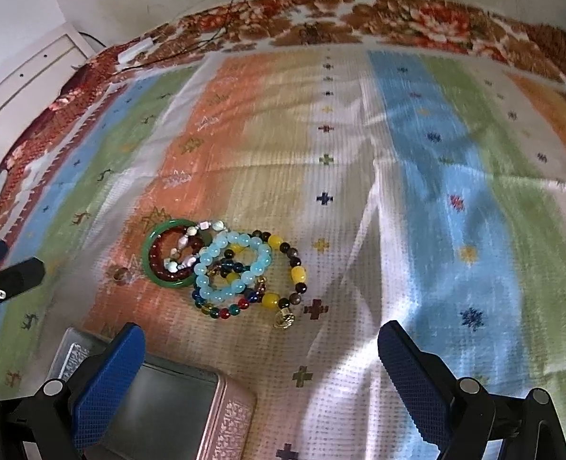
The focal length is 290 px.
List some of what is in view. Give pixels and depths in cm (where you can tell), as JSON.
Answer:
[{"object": "dark red bead bracelet", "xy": [155, 254]}, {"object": "light blue bead bracelet", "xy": [219, 290]}, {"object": "small ring", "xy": [121, 275]}, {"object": "box lid", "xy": [70, 352], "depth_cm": 16.8}, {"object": "open pink tin box", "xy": [219, 439], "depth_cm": 12.5}]

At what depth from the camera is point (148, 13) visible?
0.81 meters

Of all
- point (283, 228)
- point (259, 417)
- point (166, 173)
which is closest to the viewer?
point (259, 417)

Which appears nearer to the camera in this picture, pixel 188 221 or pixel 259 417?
pixel 259 417

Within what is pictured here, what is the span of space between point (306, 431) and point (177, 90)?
2.035 ft

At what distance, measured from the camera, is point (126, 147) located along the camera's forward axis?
43.9 centimetres

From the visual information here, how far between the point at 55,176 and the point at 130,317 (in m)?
0.42

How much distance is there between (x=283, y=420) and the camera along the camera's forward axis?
0.17 meters

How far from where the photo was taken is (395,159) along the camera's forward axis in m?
0.30

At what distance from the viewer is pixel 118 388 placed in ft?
0.25

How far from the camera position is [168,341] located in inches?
8.89

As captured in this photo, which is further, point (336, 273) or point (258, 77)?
point (258, 77)

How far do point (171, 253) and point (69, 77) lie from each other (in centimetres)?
114.9

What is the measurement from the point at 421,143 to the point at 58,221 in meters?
0.53

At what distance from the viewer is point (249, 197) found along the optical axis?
31.3 centimetres

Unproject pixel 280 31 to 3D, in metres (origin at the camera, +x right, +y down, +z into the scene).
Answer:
(0.001, -0.540, 0.657)

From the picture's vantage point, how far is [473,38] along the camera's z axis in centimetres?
52.5

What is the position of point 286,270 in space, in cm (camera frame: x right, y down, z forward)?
(0.3, 3.5, 25.3)
